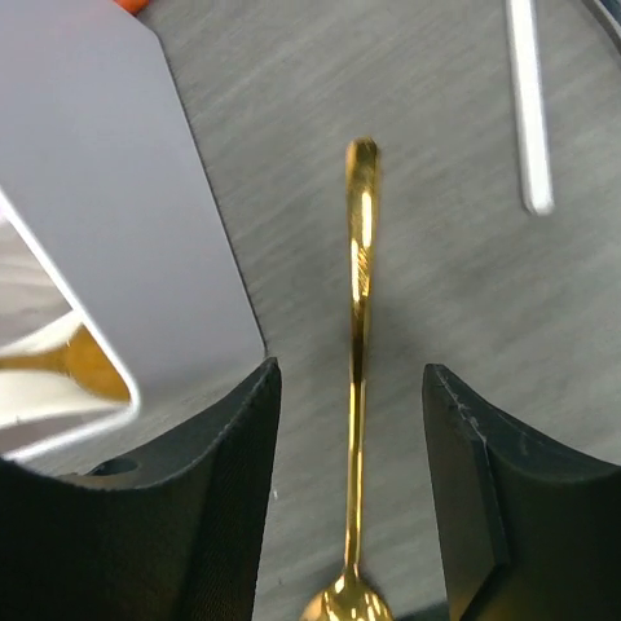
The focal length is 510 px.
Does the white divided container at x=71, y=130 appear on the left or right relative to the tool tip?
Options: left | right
left
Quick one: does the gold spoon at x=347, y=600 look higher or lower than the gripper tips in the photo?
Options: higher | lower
lower
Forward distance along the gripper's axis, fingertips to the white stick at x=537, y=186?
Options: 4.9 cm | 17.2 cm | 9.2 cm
4.9 cm
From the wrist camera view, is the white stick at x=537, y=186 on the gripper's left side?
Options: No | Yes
No
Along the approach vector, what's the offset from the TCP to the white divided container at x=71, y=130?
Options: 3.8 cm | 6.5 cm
3.8 cm
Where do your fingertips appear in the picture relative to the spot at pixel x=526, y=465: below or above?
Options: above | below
above
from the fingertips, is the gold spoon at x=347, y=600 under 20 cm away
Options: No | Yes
Yes
